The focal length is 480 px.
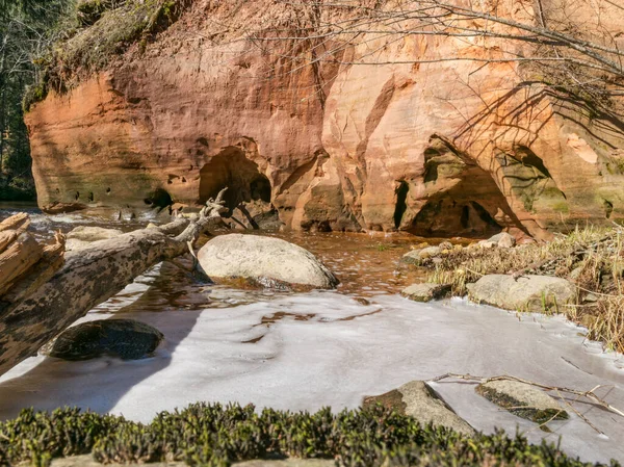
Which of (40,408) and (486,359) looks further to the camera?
(486,359)

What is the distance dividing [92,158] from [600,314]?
1403 cm

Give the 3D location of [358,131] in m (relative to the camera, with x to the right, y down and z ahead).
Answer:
(1.07, -2.35, 11.16)

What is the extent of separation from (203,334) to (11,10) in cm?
2561

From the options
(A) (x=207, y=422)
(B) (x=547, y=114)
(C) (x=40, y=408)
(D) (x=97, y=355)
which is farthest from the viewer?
(B) (x=547, y=114)

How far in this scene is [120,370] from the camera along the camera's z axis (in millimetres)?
3186

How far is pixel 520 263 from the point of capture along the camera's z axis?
19.4 ft

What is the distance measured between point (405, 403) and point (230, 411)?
3.34ft

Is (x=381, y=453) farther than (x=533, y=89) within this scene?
No

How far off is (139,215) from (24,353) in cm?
1221

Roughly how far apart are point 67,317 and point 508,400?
9.60ft

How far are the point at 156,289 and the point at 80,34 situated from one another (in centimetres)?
1177

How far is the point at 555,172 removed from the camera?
809 centimetres

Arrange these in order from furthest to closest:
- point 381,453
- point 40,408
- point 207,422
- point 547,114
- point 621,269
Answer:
point 547,114 → point 621,269 → point 40,408 → point 207,422 → point 381,453

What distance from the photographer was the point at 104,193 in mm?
14773

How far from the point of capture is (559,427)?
2.53m

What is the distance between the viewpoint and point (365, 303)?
5.37 m

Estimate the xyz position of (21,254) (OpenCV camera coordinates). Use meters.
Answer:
(-1.64, 0.12, 2.73)

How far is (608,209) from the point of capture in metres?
7.54

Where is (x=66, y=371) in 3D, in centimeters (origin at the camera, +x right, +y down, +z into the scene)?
(-161, 90, 316)

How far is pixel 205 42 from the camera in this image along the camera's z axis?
12.6 m

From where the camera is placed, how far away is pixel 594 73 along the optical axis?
770cm

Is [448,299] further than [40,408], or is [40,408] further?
[448,299]
